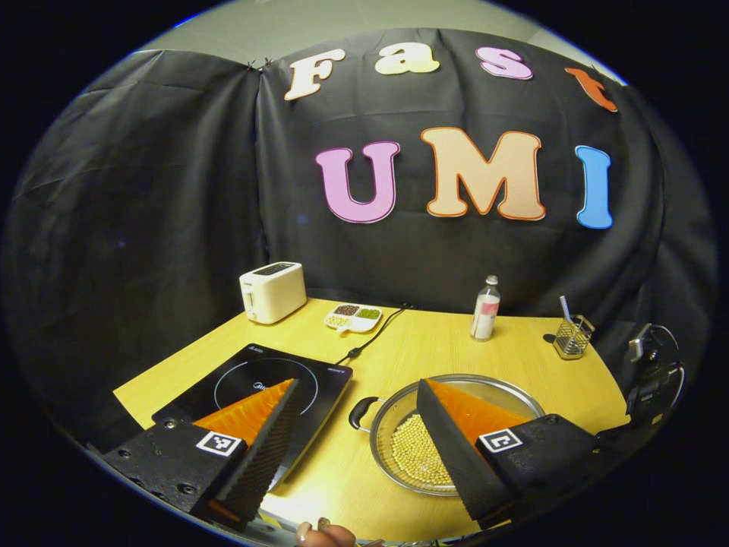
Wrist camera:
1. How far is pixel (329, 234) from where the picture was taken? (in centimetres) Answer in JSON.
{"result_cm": 82.7}
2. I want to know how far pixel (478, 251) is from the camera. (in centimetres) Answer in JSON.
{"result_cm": 65.1}
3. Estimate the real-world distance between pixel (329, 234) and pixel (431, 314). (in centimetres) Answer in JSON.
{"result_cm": 45.6}
